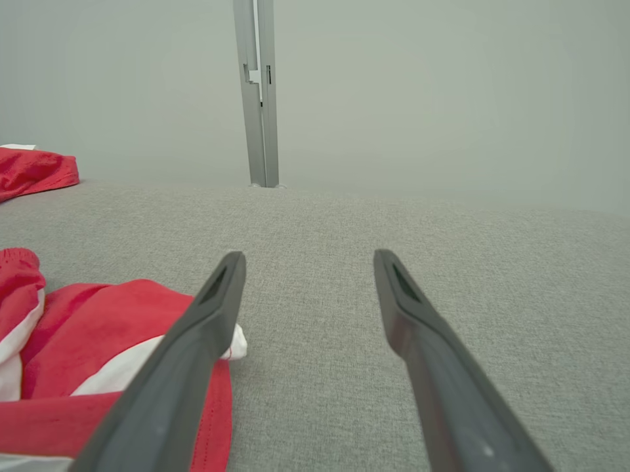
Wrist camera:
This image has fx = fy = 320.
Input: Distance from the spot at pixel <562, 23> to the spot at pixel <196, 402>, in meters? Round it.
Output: 0.80 m
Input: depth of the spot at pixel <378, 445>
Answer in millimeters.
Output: 177 mm
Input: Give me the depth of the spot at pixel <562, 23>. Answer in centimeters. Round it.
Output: 57 cm
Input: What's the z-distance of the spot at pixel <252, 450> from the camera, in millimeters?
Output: 171 mm
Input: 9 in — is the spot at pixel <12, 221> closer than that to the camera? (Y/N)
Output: N
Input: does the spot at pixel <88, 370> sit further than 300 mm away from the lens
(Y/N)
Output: N
